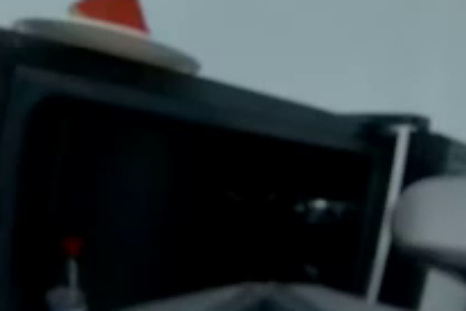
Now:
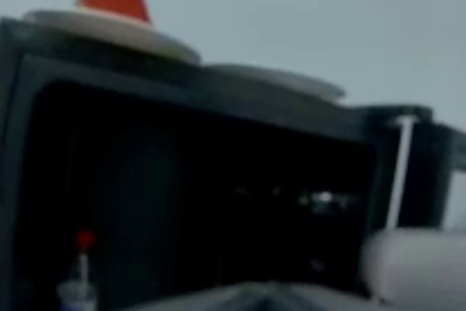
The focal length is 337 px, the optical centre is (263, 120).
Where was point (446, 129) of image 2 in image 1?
[443, 138]
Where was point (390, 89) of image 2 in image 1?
[380, 90]
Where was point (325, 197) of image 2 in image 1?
[320, 204]
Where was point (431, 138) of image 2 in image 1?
[427, 146]
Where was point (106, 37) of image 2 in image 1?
[102, 47]
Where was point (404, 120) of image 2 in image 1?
[400, 129]
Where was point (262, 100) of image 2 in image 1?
[261, 110]
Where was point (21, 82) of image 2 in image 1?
[14, 95]
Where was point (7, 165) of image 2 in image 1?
[1, 183]
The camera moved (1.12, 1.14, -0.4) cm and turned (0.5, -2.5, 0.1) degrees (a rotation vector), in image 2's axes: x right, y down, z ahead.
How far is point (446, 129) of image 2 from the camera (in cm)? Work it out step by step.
Same point in image 1: (443, 138)
Lens distortion: too large to triangulate
Depth ≈ 30.2 cm
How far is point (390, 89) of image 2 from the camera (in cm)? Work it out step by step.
Same point in image 1: (380, 90)
Lens distortion: too large to triangulate
Depth ≈ 82.1 cm
